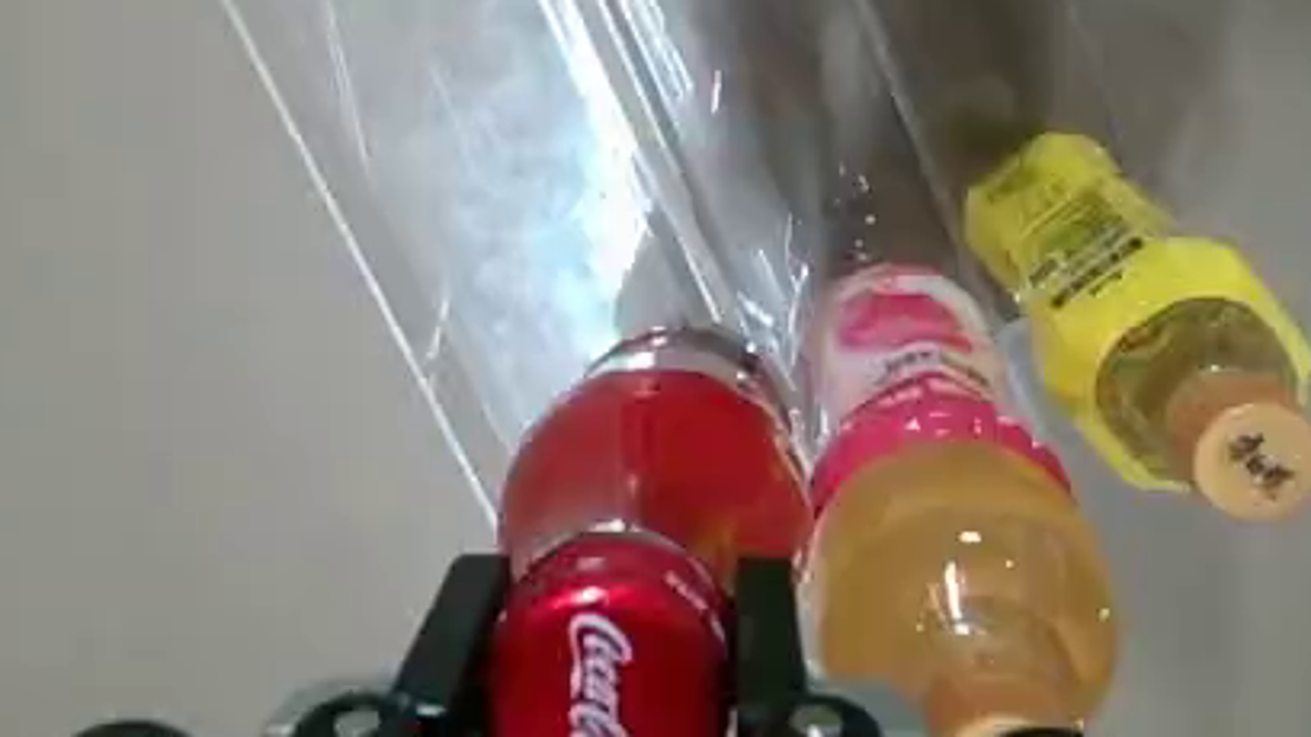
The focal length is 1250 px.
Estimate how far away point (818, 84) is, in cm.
47.7
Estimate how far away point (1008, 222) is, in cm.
42.5
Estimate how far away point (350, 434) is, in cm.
53.5
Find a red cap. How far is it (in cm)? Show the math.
Pixel: (610, 645)
Endpoints: (492, 677), (726, 677)
Span in pixels = 726 - 492 = 234 px
Physical span: about 2.4 cm
Depth = focal length * physical span / span in pixels = 1250 * 2.4 / 234 = 12.8 cm
